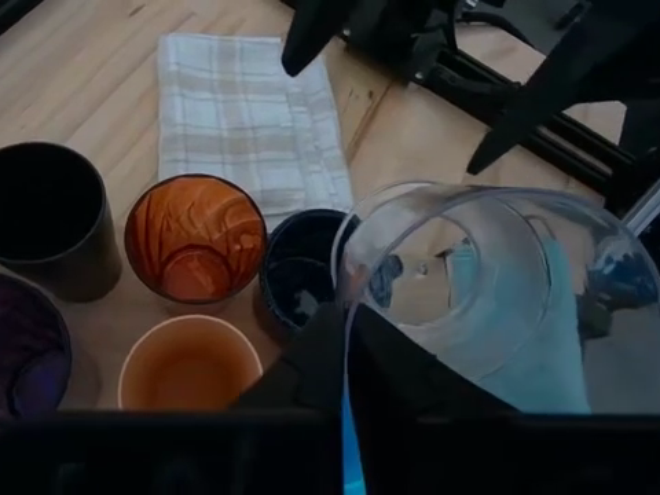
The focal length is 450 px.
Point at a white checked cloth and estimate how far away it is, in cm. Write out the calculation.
Position in the image: (248, 118)
Edge pixels: (160, 131), (338, 131)
Size in pixels = 338 - 160 = 178 px
True size ≈ 19.7 cm
Depth = focal length × true size / size in pixels = 450 × 19.7 / 178 = 49.8 cm
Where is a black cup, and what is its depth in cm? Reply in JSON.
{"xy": [32, 201], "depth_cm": 28.8}
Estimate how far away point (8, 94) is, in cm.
45.5
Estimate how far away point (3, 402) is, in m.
0.309
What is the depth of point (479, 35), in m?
0.646
